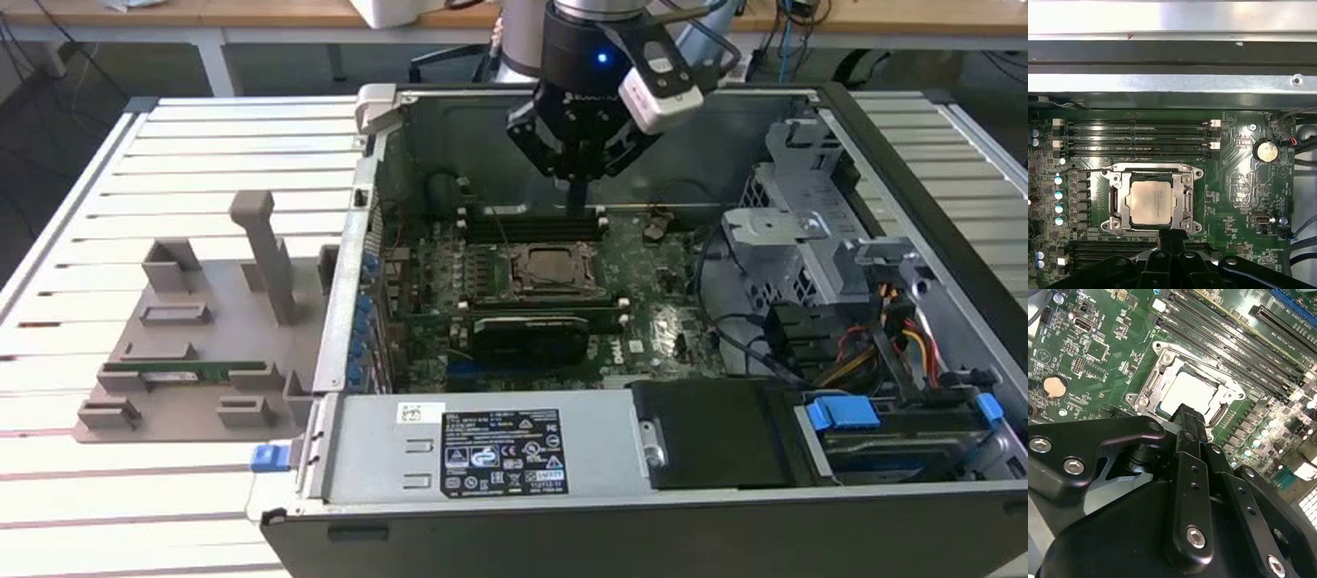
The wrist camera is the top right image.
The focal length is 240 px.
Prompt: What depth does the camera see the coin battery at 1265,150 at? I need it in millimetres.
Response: 241 millimeters

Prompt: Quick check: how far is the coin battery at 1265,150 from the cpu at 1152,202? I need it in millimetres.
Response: 122 millimeters

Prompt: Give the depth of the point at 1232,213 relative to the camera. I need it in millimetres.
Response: 248 millimeters

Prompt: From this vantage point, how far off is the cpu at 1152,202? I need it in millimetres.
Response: 235 millimeters

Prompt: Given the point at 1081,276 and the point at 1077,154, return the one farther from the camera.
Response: the point at 1077,154

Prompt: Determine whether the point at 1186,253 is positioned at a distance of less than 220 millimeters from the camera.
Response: yep

